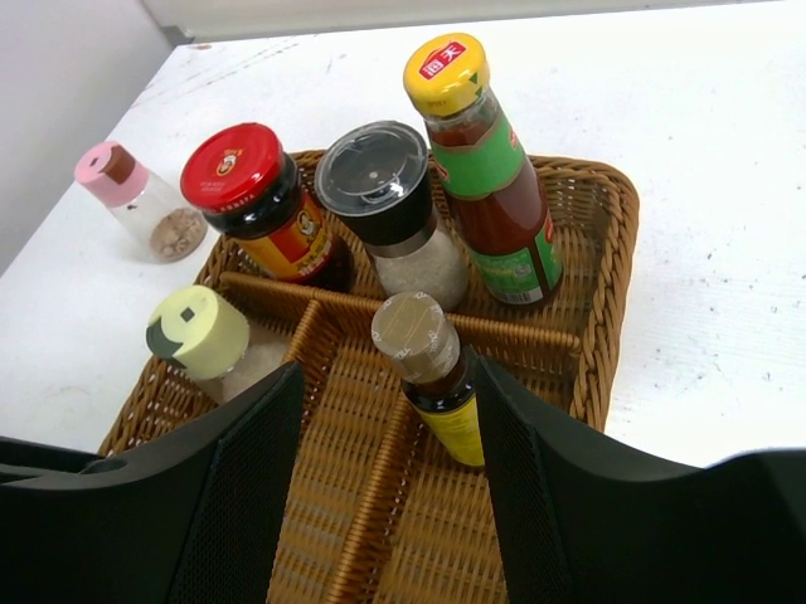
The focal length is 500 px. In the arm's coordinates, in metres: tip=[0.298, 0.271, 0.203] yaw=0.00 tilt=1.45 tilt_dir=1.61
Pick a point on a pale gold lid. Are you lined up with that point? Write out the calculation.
Pale gold lid: at (412, 332)
Going straight down, the gripper lands at: (490, 495)
Error right in the picture ≈ 0.001 m
Error up in the picture ≈ 0.025 m
Picture right, in the arm's axes = (cos(yaw), sin(yaw)) = (cos(0.00), sin(0.00)) = (1.000, 0.000)
Picture up, in the arm's axes = (-sin(yaw), cos(yaw)) = (0.000, 1.000)
Move = error right × picture right + error up × picture up = 0.001 × (1.000, 0.000) + 0.025 × (0.000, 1.000) = (0.001, 0.025) m
Target = tip + move = (0.298, 0.271) + (0.001, 0.025) = (0.299, 0.296) m
Distance to move = √(0.001² + 0.025²) = 0.025 m
Lined up (within 0.02 m)? 0.025 ≥ 0.02, so no
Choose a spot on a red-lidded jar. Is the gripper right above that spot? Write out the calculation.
Red-lidded jar: at (242, 179)
Going straight down, the gripper lands at: (490, 495)
Error right in the picture ≈ -0.100 m
Error up in the picture ≈ 0.149 m
Picture right, in the arm's axes = (cos(yaw), sin(yaw)) = (cos(0.00), sin(0.00)) = (1.000, 0.000)
Picture up, in the arm's axes = (-sin(yaw), cos(yaw)) = (0.000, 1.000)
Move = error right × picture right + error up × picture up = -0.100 × (1.000, 0.000) + 0.149 × (0.000, 1.000) = (-0.100, 0.149) m
Target = tip + move = (0.298, 0.271) + (-0.100, 0.149) = (0.198, 0.420) m
Distance to move = √((-0.100)² + 0.149²) = 0.179 m
Lined up (within 0.02 m)? 0.179 ≥ 0.02, so no
